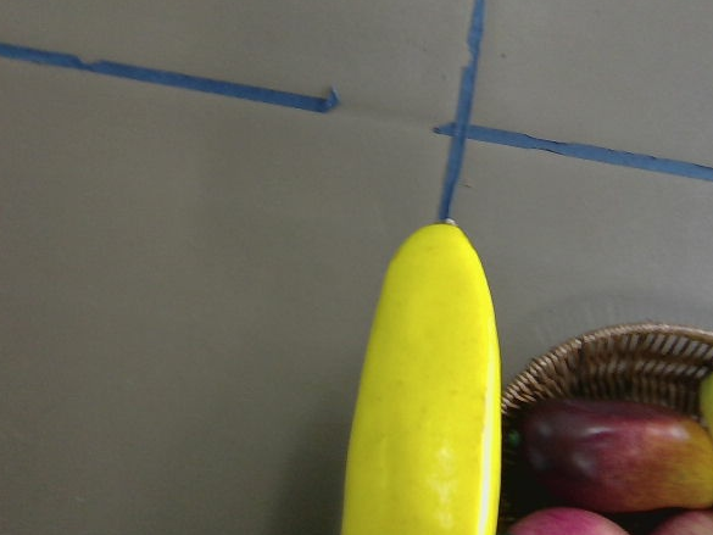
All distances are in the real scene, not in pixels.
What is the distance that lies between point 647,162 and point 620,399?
159mm

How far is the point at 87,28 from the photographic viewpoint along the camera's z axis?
400 millimetres

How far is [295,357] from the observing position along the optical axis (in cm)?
37.6

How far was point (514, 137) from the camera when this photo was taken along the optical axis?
0.38m

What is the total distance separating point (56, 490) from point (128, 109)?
10.28 inches

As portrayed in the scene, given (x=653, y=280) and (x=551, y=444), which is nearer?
(x=551, y=444)

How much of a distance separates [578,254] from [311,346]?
0.19m

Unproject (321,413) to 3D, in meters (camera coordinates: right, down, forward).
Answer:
(-0.023, 0.096, 0.372)

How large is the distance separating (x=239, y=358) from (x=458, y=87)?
238 millimetres

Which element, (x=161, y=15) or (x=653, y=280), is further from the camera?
(x=161, y=15)

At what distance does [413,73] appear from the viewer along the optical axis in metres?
0.39

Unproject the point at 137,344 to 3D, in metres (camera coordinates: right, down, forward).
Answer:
(-0.147, 0.052, 0.380)

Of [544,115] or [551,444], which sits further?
[544,115]

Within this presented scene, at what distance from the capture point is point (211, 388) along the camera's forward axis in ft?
1.23

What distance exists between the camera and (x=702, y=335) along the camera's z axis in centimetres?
32.2

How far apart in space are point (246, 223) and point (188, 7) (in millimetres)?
161

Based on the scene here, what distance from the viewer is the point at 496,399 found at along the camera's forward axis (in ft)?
0.47

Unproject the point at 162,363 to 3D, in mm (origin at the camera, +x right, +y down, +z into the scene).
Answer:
(-129, 64, 378)

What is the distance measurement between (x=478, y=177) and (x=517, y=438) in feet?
0.56

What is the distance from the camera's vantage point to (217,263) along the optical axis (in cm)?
38.3

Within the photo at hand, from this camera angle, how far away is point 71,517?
37.1 cm

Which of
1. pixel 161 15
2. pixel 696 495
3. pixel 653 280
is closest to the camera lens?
pixel 696 495

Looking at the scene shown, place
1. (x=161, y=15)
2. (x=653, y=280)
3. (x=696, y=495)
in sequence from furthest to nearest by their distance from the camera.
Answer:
(x=161, y=15) → (x=653, y=280) → (x=696, y=495)
